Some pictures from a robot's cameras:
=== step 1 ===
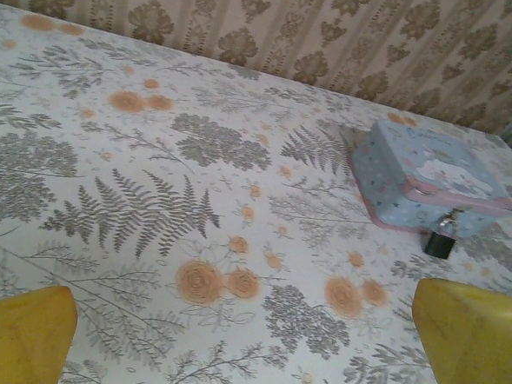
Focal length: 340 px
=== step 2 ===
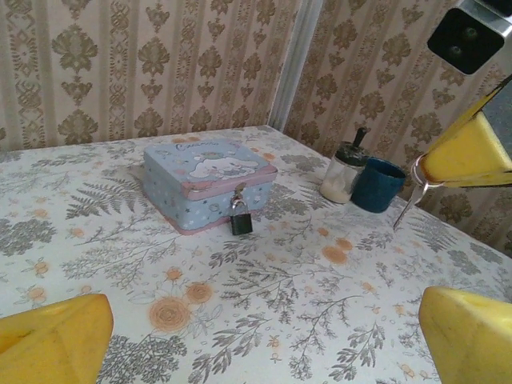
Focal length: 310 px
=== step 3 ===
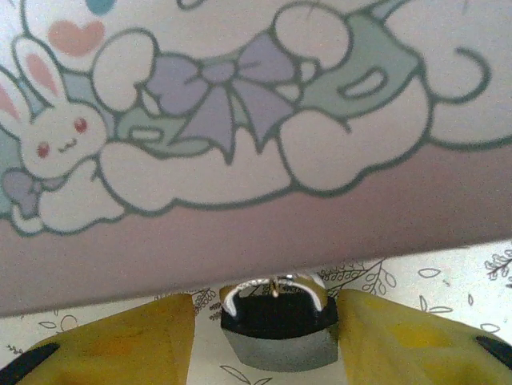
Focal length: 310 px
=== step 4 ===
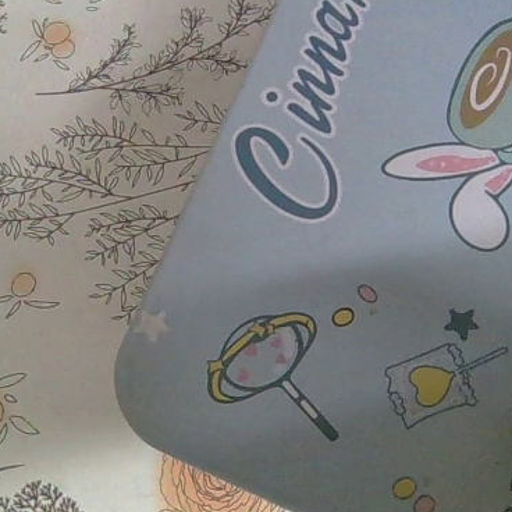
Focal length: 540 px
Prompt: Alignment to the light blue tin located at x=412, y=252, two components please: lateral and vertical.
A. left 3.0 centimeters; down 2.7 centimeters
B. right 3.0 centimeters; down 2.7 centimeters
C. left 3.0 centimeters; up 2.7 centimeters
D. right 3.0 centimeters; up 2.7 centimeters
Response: D

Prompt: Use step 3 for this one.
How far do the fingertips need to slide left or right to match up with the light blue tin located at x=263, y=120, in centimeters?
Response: Left 0.1 centimeters.

